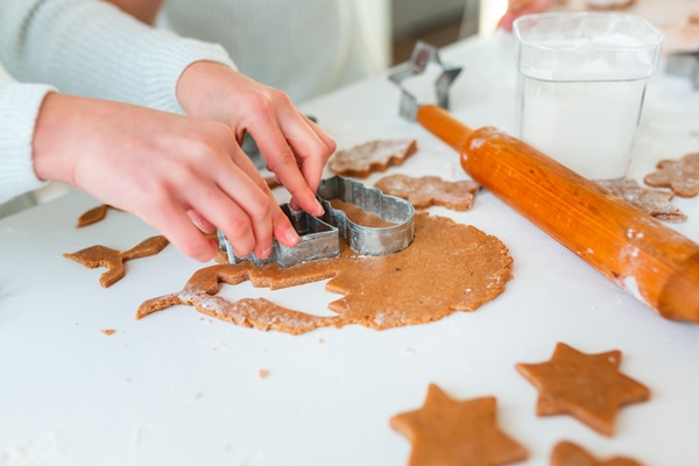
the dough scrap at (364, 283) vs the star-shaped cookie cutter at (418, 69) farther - The star-shaped cookie cutter.
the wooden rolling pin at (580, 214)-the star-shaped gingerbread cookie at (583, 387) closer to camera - The star-shaped gingerbread cookie.
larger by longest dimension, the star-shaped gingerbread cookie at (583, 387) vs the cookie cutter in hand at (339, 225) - The cookie cutter in hand.
